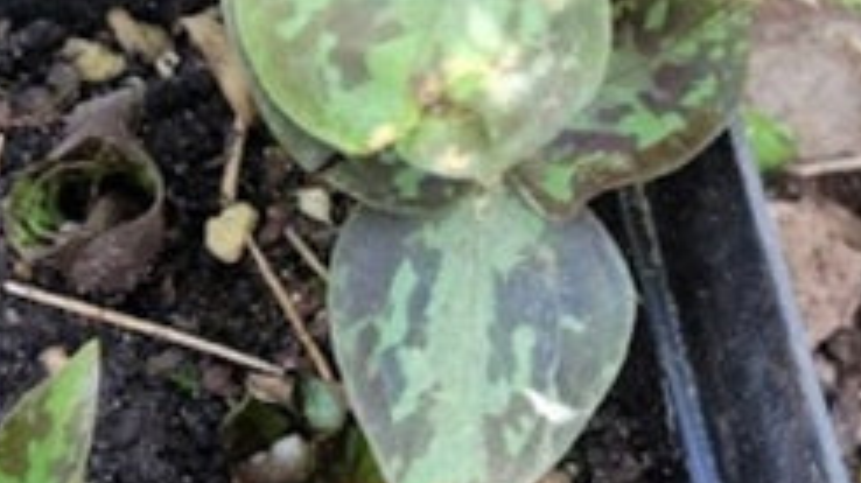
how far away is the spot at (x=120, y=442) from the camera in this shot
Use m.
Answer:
Approx. 0.41 m
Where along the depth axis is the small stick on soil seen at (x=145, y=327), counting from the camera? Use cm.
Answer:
Approx. 41 cm
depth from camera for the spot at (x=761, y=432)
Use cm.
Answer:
Approx. 40 cm
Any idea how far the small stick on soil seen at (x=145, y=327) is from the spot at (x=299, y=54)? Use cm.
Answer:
Approx. 7 cm
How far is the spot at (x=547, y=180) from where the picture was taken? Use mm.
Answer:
Approx. 384 mm
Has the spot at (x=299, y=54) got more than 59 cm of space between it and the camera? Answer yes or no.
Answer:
No
